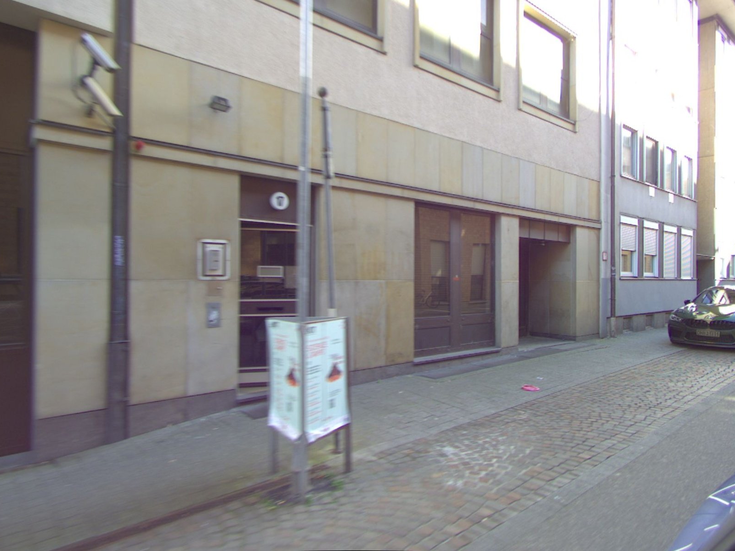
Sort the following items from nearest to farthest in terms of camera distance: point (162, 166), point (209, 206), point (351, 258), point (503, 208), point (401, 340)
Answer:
1. point (162, 166)
2. point (209, 206)
3. point (351, 258)
4. point (401, 340)
5. point (503, 208)

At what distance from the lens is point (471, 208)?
852cm

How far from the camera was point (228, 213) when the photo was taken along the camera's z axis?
17.9 ft

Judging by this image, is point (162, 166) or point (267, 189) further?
point (267, 189)

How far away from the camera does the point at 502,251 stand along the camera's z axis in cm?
899

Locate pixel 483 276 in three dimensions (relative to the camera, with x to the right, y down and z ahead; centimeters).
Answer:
(237, 1, 938)

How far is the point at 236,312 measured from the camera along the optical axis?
5516 millimetres

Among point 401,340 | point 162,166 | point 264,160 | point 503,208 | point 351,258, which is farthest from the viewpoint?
point 503,208

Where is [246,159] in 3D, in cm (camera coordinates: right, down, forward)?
(-149, -137, 554)

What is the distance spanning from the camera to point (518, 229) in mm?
9271

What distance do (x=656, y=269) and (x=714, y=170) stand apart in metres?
7.22

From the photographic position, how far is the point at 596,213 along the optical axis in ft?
37.4

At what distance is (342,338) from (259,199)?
85.9 inches

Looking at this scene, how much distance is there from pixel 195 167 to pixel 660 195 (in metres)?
14.1

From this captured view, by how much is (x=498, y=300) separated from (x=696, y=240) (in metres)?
11.4

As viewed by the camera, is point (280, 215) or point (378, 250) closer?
point (280, 215)

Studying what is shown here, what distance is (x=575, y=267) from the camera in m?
11.5

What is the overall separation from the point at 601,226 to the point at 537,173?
9.96 ft

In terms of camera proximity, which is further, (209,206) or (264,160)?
(264,160)

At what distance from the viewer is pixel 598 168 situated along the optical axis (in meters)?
11.5

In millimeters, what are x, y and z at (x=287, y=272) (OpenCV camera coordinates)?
(-1104, -39, 6281)

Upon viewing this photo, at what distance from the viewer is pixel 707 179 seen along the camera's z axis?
18225mm

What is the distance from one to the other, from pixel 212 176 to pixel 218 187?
0.14m
